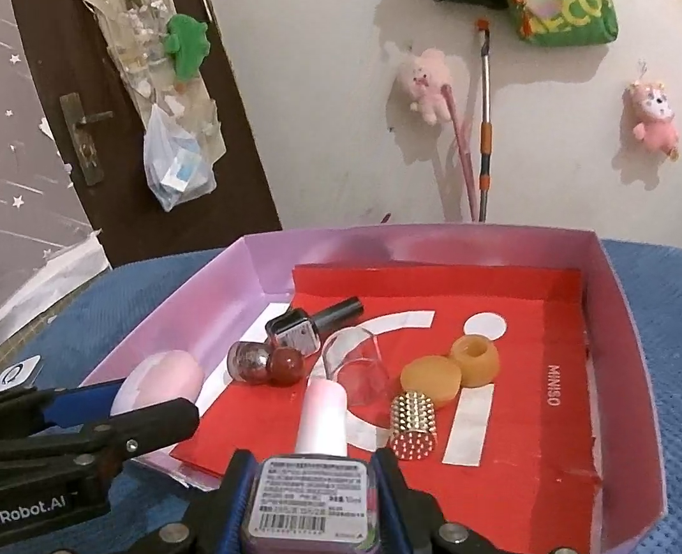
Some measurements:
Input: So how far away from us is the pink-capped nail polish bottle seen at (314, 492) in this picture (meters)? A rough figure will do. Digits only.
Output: 0.09
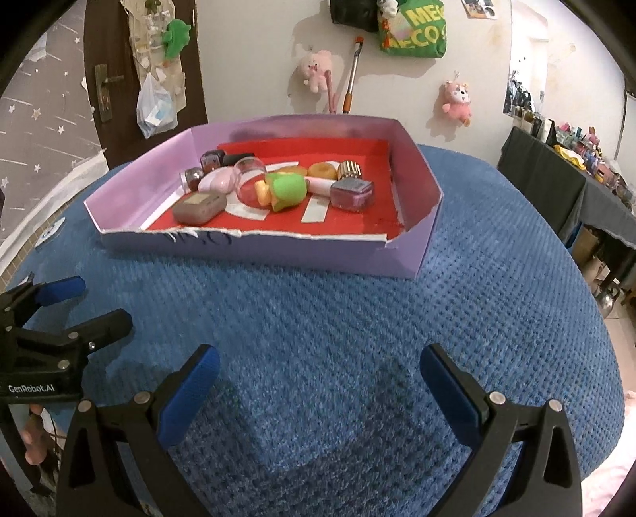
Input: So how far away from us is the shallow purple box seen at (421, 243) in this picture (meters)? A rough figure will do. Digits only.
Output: 0.14
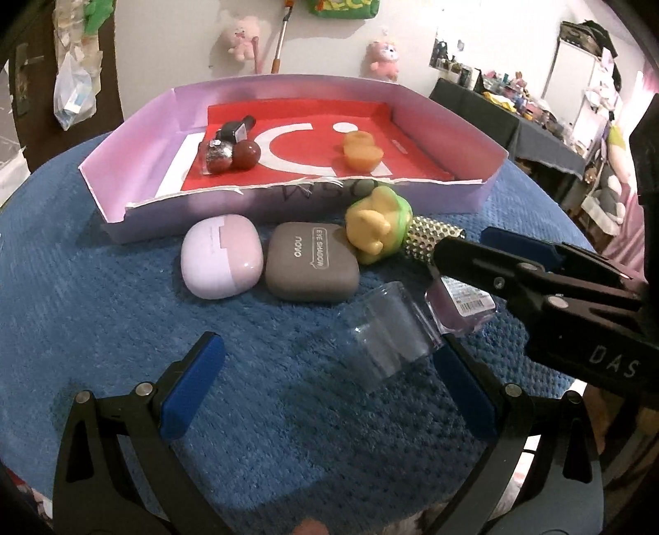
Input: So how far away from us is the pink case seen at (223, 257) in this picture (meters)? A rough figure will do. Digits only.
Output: 0.12
